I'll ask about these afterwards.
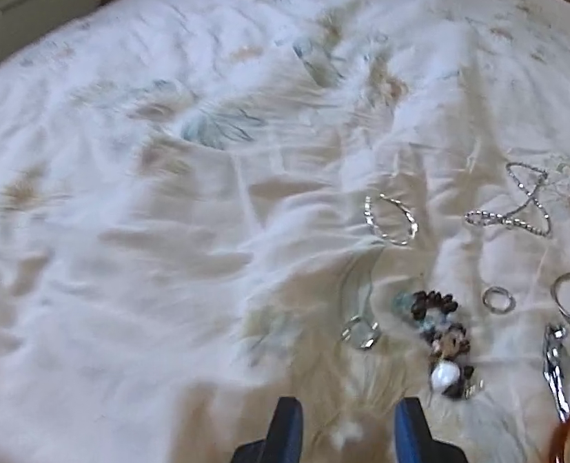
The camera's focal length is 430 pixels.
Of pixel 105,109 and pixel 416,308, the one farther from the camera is pixel 105,109.
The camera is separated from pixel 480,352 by 22.8 centimetres.
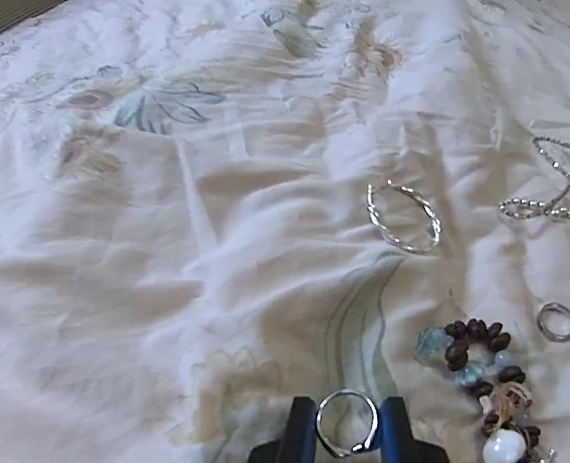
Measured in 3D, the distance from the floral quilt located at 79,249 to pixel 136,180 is 5.3 centimetres.
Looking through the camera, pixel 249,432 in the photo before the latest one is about 16.6 centimetres away.
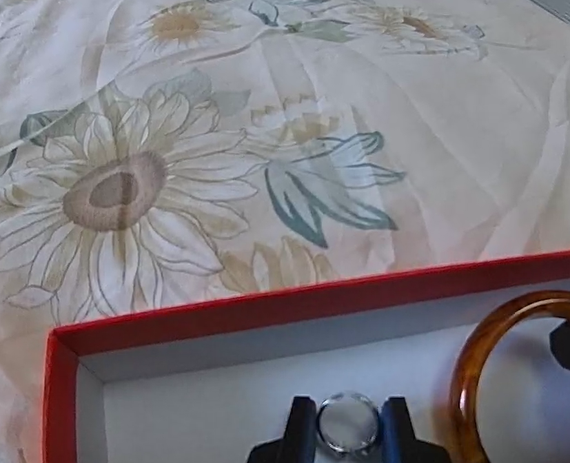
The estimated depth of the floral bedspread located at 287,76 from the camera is 24.7 centimetres.
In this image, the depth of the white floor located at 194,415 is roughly 11.9 centimetres.
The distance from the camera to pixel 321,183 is 18.1 centimetres.
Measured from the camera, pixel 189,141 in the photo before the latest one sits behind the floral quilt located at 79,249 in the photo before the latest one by 6.4 centimetres.
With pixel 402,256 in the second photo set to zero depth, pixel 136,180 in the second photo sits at 3.3 centimetres.
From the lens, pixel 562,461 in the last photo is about 10.5 centimetres away.
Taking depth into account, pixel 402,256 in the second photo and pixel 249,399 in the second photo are 9.3 centimetres apart.
